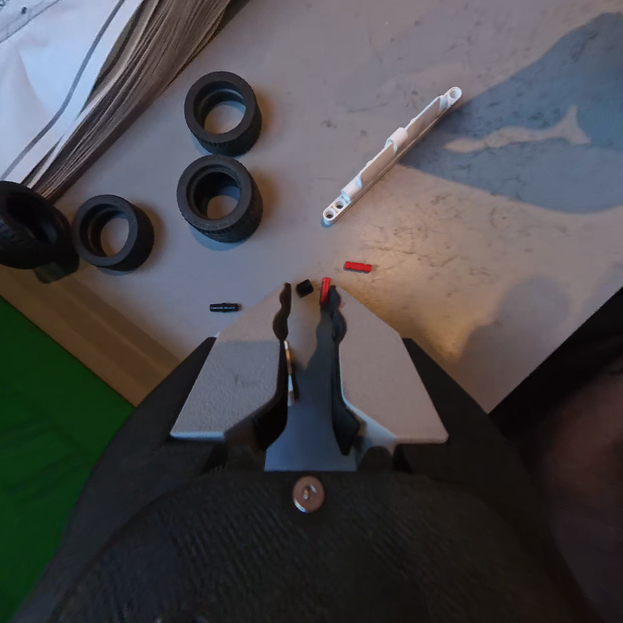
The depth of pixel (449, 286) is 15 centimetres.
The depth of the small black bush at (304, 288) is 16 centimetres.
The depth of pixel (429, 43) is 16 centimetres.
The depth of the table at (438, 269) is 15 centimetres.
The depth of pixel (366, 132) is 16 centimetres.
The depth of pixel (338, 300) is 12 centimetres.
